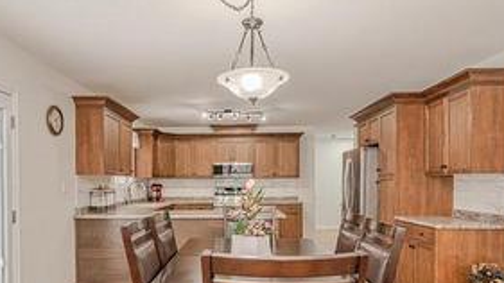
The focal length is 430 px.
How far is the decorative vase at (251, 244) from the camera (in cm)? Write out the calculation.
Endpoints: (230, 245), (271, 246)
Actual size: about 24.3 cm
Size in the image = sqrt((271 - 230)^2 + (246 - 245)^2) = 41 px
Distance from the camera = focal length * actual size / size in the image = 430 * 24.3 / 41 = 254.9 cm
